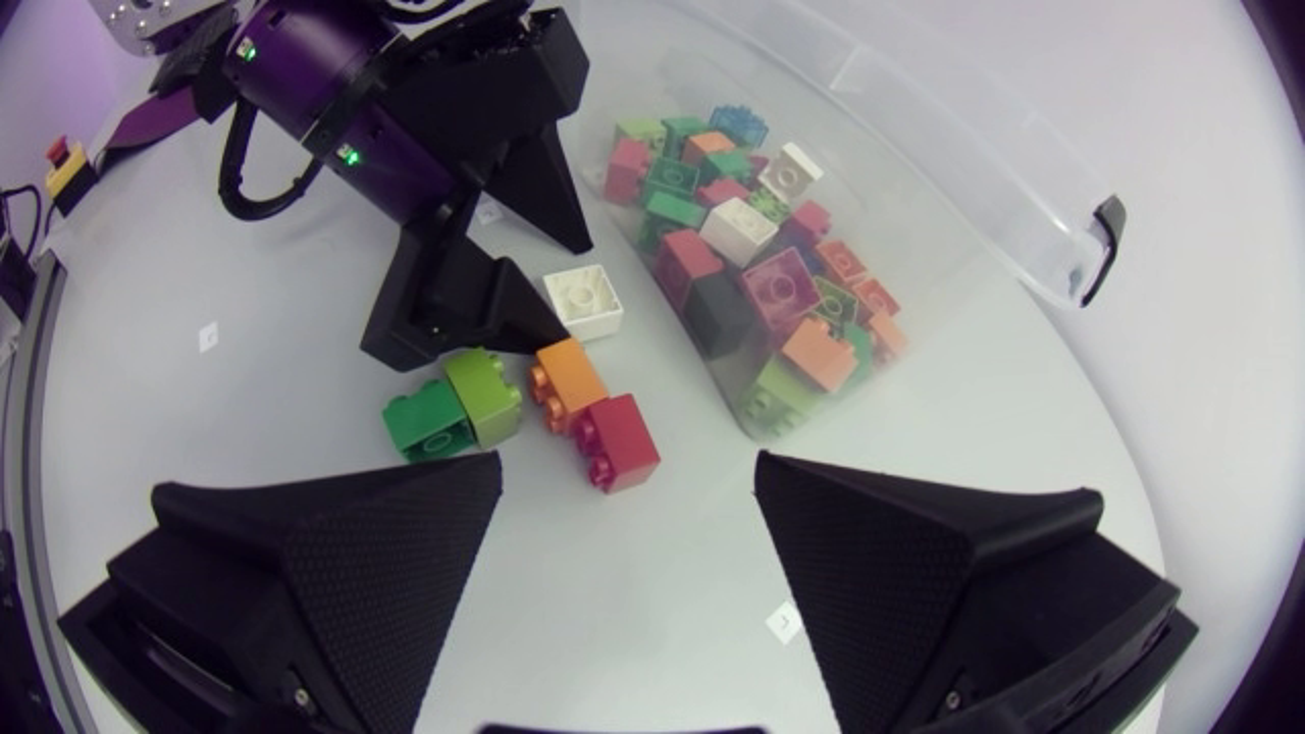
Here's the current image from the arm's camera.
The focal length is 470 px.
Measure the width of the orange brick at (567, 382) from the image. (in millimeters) about 28 millimeters
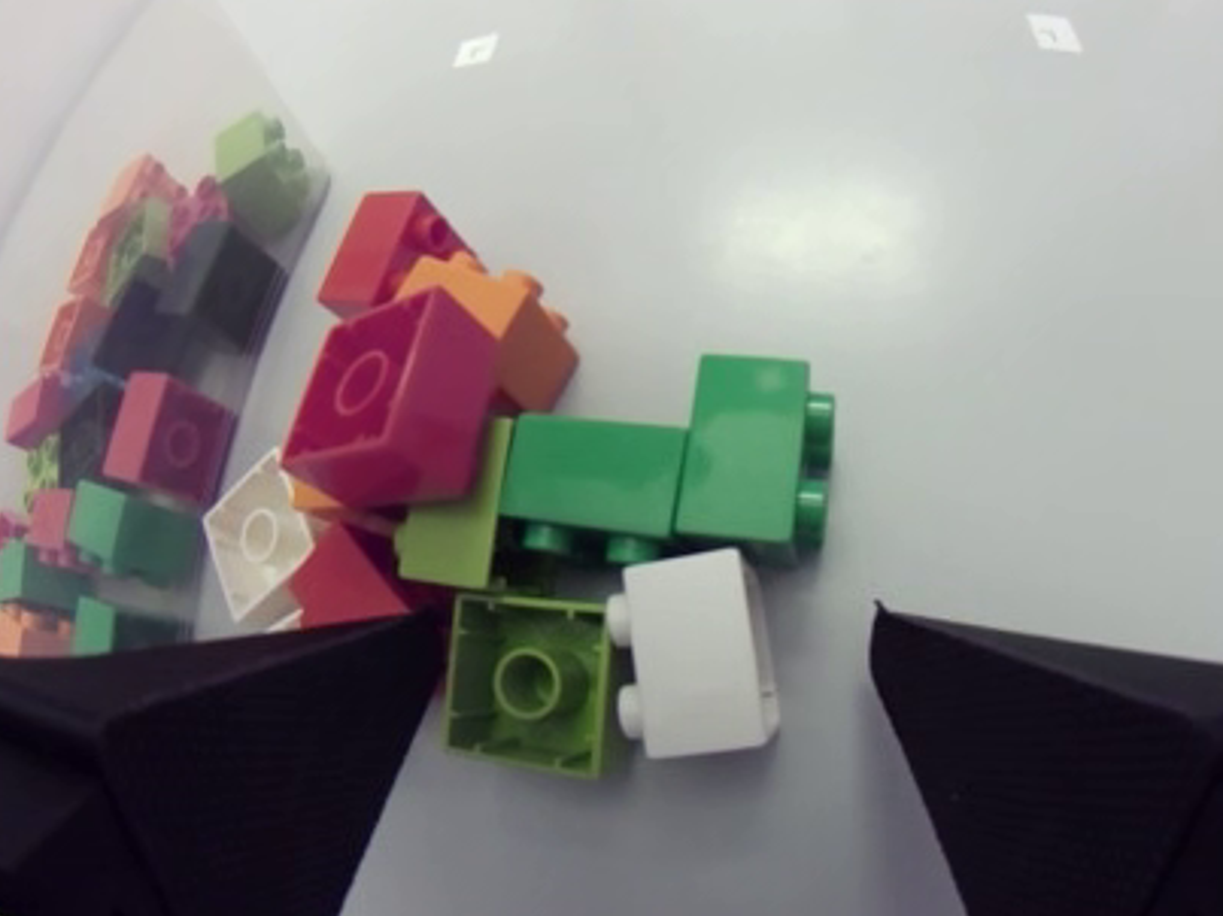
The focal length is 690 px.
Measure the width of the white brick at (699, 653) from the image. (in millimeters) about 21 millimeters
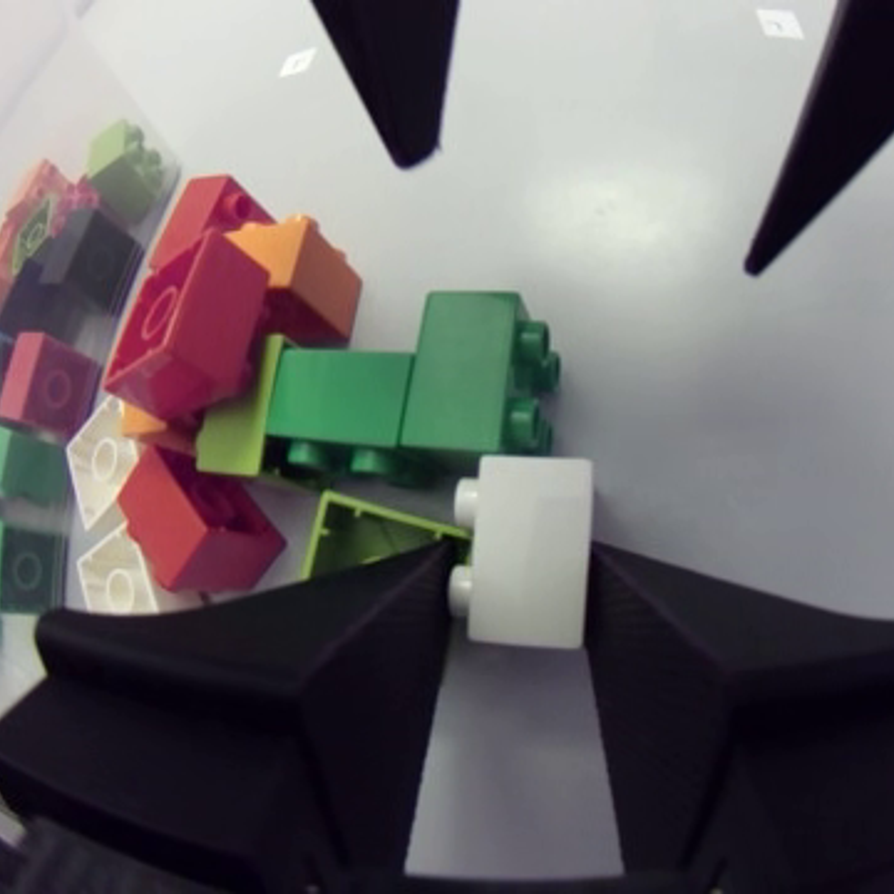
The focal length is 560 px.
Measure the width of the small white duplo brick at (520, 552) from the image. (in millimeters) about 20 millimeters
